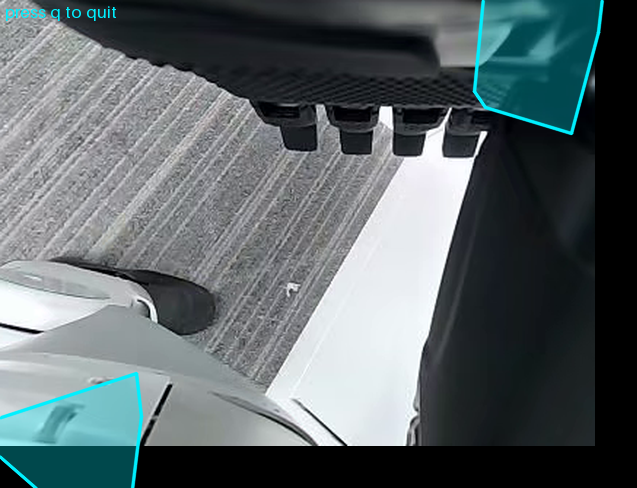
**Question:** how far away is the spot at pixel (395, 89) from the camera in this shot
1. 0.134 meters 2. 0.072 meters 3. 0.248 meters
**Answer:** 2.

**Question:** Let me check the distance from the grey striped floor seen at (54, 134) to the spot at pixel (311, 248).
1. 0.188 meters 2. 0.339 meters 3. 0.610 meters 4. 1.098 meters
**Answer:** 2.

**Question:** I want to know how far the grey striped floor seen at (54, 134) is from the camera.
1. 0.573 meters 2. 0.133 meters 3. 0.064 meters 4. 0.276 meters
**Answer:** 1.

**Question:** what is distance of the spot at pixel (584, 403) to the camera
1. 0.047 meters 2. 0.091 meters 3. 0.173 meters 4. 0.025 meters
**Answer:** 1.

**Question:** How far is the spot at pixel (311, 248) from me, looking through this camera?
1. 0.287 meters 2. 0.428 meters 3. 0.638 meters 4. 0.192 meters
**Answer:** 3.

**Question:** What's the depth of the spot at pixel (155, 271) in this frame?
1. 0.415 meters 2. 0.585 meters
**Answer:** 2.

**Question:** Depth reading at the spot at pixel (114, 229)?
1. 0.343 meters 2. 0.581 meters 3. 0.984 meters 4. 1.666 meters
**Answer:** 2.

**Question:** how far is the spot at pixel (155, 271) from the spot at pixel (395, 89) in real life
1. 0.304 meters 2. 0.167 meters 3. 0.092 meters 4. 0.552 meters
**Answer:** 4.

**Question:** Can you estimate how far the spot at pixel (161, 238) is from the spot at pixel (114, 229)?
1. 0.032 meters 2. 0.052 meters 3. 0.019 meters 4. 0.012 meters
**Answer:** 2.

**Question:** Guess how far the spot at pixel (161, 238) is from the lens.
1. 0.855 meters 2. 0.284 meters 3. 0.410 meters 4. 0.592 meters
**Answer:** 4.

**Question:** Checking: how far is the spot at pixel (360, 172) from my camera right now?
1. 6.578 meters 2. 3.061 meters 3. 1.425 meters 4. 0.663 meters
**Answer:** 4.

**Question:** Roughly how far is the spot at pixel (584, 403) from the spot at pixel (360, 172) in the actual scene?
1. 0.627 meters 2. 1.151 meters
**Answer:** 1.

